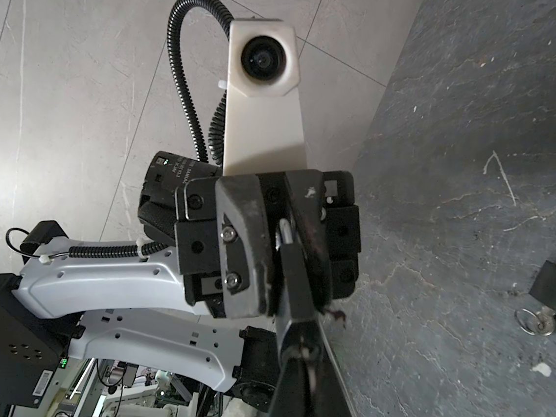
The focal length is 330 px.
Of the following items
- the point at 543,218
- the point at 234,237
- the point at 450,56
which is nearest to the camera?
the point at 234,237

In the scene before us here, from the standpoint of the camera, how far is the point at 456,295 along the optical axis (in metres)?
0.320

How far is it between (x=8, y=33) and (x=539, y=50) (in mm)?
822

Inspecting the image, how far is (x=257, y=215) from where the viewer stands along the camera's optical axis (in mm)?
132

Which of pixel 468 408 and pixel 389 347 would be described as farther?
pixel 389 347

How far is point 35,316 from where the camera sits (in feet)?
1.218

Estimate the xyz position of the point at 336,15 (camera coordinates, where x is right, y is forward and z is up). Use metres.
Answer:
(0.127, 0.670, 0.387)

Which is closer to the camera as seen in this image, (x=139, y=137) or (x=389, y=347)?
(x=389, y=347)

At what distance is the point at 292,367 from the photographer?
3.41 inches

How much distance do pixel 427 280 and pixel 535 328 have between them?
0.434ft

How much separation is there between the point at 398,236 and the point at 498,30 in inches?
10.84

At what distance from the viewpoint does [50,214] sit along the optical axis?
2.324 ft

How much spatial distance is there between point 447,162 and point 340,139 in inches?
14.45

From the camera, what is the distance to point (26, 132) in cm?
66.4

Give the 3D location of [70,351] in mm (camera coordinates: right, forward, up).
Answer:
(-230, 404, -148)

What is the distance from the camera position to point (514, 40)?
338 mm

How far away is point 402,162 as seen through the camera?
1.609 feet
